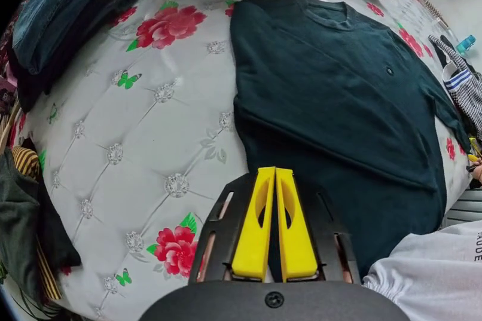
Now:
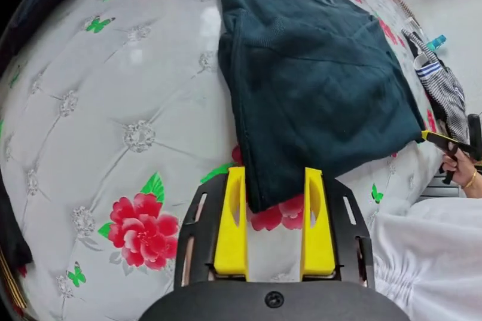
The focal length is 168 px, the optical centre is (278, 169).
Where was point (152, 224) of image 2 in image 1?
[187, 247]
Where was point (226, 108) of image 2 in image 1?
[243, 163]
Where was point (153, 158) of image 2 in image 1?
[188, 202]
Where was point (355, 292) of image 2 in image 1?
on the gripper
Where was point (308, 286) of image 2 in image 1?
on the gripper
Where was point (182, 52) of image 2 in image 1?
[204, 112]
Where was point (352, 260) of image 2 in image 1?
on the gripper
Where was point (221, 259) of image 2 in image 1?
moved
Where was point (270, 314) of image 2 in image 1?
on the gripper
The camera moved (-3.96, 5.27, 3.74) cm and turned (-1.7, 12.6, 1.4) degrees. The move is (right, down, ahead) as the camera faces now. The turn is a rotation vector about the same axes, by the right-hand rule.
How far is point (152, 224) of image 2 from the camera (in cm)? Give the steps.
Match in image 1: (187, 247)
Lens distortion: too large to triangulate
Depth by eye ≈ 13.1 cm
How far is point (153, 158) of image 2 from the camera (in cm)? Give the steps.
Match in image 1: (188, 202)
Lens distortion: too large to triangulate
Depth by eye ≈ 13.7 cm
